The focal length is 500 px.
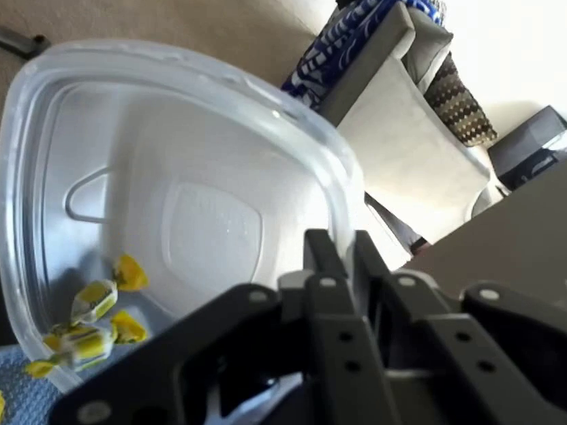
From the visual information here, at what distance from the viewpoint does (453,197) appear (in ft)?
6.36

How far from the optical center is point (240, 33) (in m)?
2.65

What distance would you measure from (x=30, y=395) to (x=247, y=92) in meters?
0.24

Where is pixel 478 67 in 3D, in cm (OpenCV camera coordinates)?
(136.6, -102.7, 364.6)

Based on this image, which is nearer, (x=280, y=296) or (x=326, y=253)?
(x=280, y=296)

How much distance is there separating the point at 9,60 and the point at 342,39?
1161mm

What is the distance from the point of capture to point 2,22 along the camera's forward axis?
4.743ft

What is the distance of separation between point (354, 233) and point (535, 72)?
3.98 metres

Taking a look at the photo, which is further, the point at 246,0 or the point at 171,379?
the point at 246,0

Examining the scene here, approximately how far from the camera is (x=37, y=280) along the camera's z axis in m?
0.21

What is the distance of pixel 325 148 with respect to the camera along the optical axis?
0.18m

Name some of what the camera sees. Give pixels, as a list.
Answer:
- clear bowl (214, 226)

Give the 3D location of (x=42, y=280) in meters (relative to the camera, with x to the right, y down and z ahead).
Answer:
(-0.108, 0.031, 0.216)

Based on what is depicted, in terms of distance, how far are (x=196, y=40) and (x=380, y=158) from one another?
1059 millimetres

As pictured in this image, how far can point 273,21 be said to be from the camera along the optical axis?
3105 millimetres

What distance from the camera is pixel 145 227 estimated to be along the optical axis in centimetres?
22.6

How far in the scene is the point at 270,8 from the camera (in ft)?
10.56

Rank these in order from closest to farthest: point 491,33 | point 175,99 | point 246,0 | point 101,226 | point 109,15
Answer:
point 175,99 → point 101,226 → point 109,15 → point 246,0 → point 491,33
